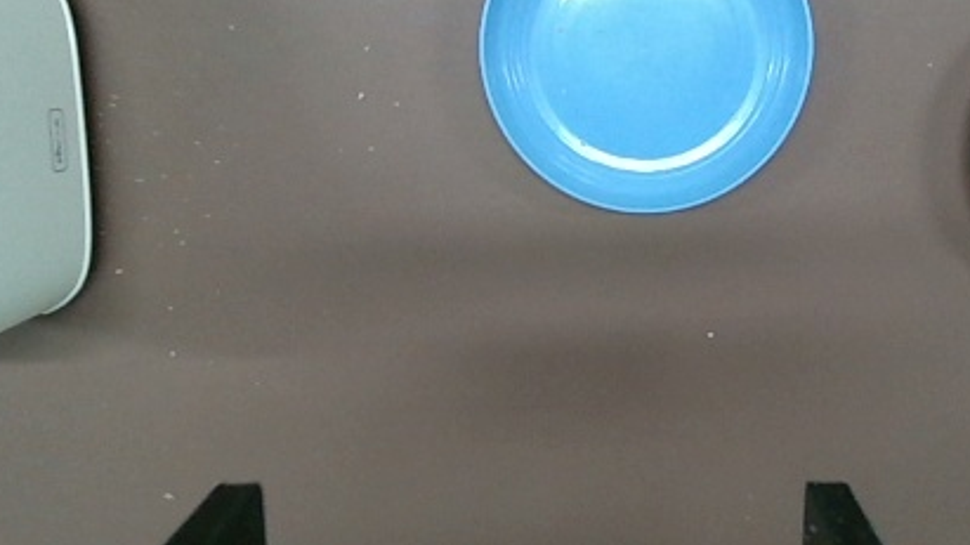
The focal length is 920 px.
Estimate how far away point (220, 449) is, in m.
0.610
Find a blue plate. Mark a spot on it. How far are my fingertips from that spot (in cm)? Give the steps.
Where the fingertips would meet: at (538, 502), depth ≈ 16.4 cm
Blue plate: at (647, 27), depth ≈ 56.1 cm
Ahead = object depth - fingertip depth = 56.1 - 16.4 = 39.7 cm
Right of the fingertips ≈ 4.2 cm
Down from the fingertips ≈ -14.2 cm
Total distance = √(ahead² + right² + down²) = √(39.7² + 4.2² + (-14.2)²) = 42.4 cm
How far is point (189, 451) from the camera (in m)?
0.610
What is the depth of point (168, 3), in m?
0.570
